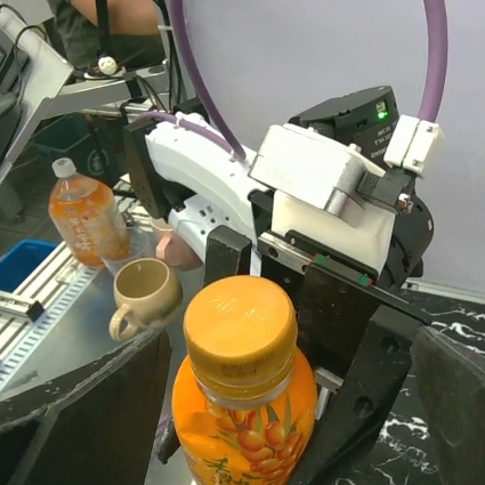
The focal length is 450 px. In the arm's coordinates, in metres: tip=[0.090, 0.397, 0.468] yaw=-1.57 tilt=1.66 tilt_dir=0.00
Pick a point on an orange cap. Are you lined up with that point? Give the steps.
Orange cap: pixel (240, 325)
Spot straight below the gripper: (286, 338)
Error right in the picture ≈ -0.016 m
Error up in the picture ≈ 0.003 m
Picture right, in the arm's axes = (cos(yaw), sin(yaw)) = (cos(-1.57), sin(-1.57)) = (0.001, -1.000)
Picture up, in the arm's axes = (-sin(yaw), cos(yaw)) = (1.000, 0.001)
Move = error right × picture right + error up × picture up = -0.016 × (0.001, -1.000) + 0.003 × (1.000, 0.001) = (0.003, 0.016) m
Target = tip + move = (0.090, 0.397) + (0.003, 0.016) = (0.093, 0.413) m
Length of the move = √(0.003² + 0.016²) = 0.016 m
Lined up (within 0.02 m)? 0.016 < 0.02, so yes
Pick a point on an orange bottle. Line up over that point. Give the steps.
Orange bottle: pixel (243, 402)
Spot straight below the gripper: (286, 338)
Error right in the picture ≈ -0.017 m
Error up in the picture ≈ -0.010 m
Picture right, in the arm's axes = (cos(yaw), sin(yaw)) = (cos(-1.57), sin(-1.57)) = (0.001, -1.000)
Picture up, in the arm's axes = (-sin(yaw), cos(yaw)) = (1.000, 0.001)
Move = error right × picture right + error up × picture up = -0.017 × (0.001, -1.000) + (-0.010) × (1.000, 0.001) = (-0.010, 0.017) m
Target = tip + move = (0.090, 0.397) + (-0.010, 0.017) = (0.080, 0.414) m
Length of the move = √((-0.010)² + 0.017²) = 0.01972 m
Lined up before moving (within 0.02 m)? 0.01972 < 0.02, so yes
